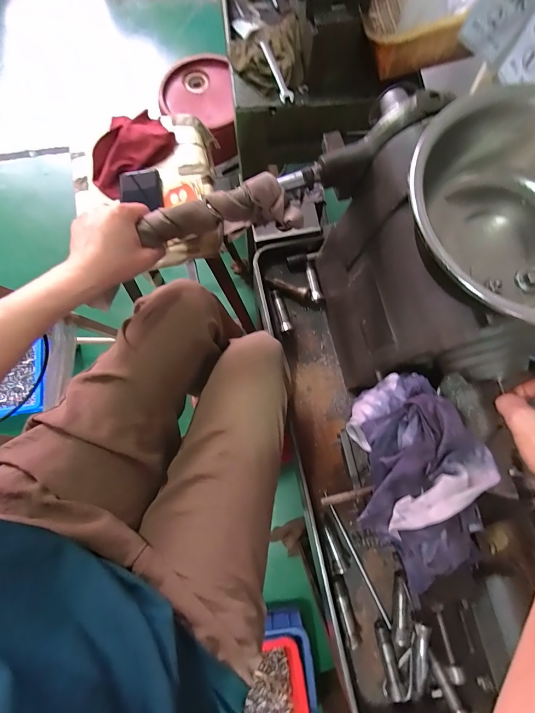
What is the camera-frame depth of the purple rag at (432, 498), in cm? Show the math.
Opposite edges: (354, 400), (478, 557)
True size across the line of sight ≈ 17.5 cm
Apparent size = √((478 - 354)² + (557 - 400)²) = 200 px
Focal length ≈ 340 px
Distance from the camera = focal length × true size / apparent size = 340 × 17.5 / 200 = 29.8 cm
